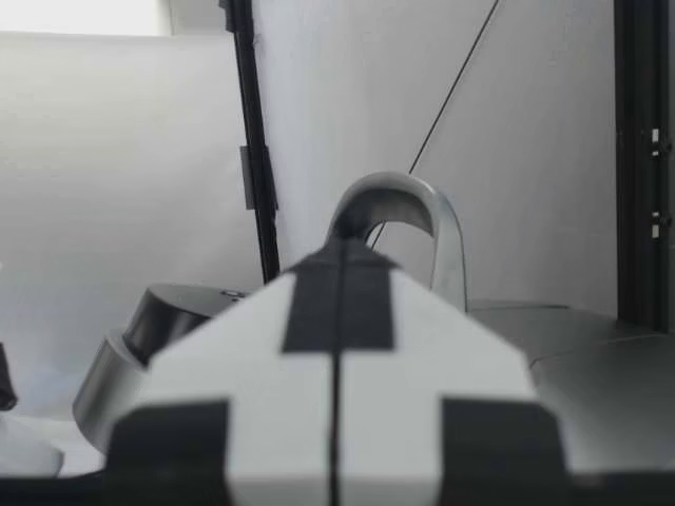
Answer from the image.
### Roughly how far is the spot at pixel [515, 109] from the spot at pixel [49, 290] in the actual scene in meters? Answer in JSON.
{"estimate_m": 0.682}

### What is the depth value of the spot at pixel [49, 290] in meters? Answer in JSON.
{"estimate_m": 0.904}

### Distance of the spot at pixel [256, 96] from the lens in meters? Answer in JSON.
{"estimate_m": 0.831}

